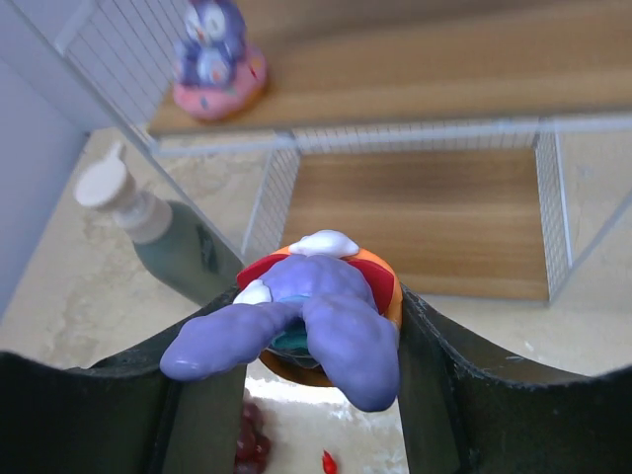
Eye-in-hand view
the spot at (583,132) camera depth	456 millimetres
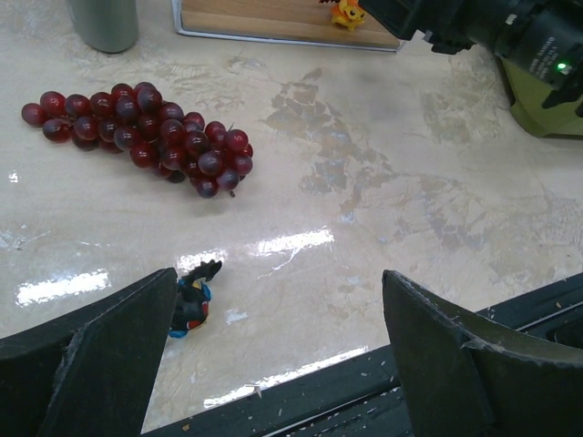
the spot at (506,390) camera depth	64 millimetres
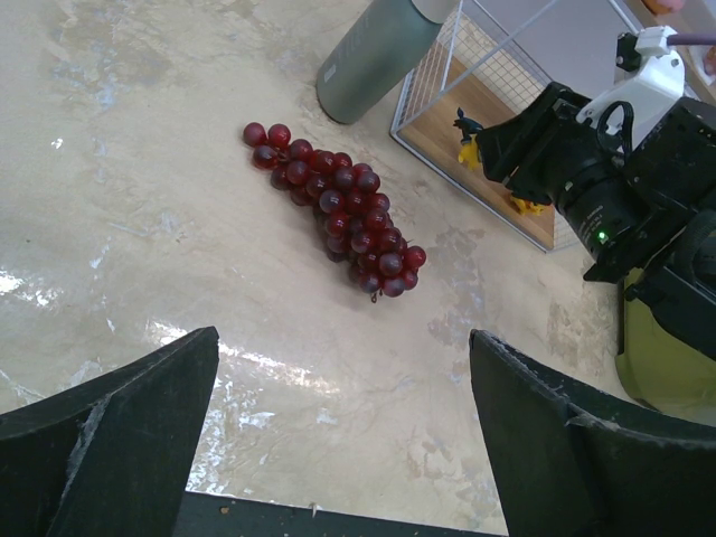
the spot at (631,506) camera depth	62 millimetres
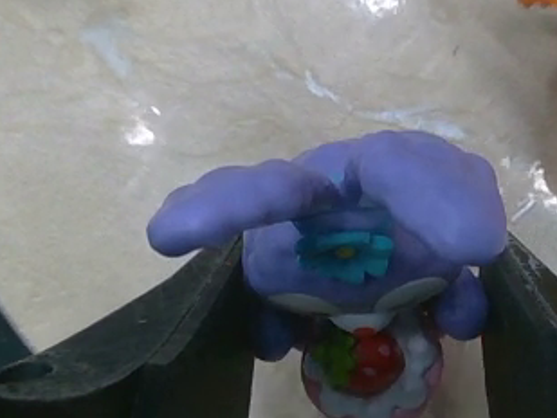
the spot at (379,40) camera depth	187 millimetres
